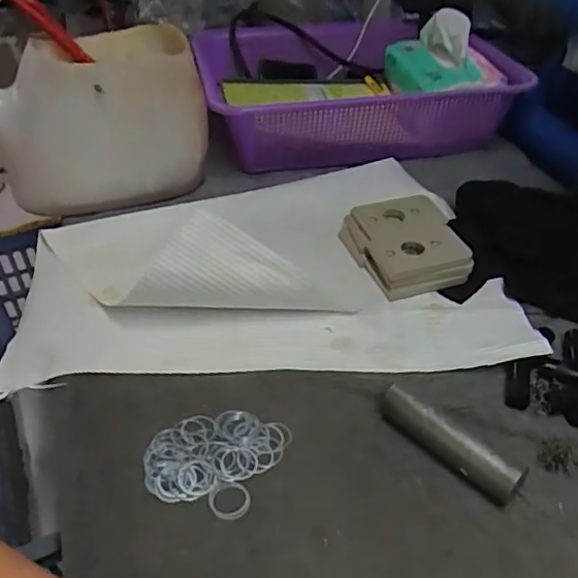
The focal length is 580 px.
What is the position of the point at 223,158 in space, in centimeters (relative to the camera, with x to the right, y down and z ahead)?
(-7.0, -13.9, 61.9)

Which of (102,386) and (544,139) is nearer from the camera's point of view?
(102,386)

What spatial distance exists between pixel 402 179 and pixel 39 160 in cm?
35.0

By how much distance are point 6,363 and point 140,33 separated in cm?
31.9

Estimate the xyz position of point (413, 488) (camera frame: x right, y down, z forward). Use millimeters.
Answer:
(74, 119, 348)

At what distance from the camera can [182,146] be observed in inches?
22.18

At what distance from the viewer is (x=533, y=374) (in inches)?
16.03

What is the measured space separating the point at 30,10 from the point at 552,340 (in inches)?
20.37

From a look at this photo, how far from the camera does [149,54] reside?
0.529 m

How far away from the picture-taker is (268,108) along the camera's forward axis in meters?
0.563

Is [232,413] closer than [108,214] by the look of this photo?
Yes

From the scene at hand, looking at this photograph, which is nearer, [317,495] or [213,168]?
[317,495]

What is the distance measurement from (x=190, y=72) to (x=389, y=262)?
0.253 meters

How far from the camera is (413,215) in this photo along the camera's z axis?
52.2 centimetres

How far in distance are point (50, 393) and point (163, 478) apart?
0.113m

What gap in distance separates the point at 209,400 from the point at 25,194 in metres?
0.299

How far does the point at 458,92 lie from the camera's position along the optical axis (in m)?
0.595

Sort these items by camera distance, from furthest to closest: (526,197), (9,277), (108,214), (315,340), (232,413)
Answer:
1. (9,277)
2. (108,214)
3. (526,197)
4. (315,340)
5. (232,413)

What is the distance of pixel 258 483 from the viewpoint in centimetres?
35.0

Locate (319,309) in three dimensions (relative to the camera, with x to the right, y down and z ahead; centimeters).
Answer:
(2.4, 1.6, 45.7)

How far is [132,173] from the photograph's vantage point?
568 millimetres

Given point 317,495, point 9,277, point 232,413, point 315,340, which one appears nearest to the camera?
point 317,495

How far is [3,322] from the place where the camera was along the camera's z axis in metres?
0.815
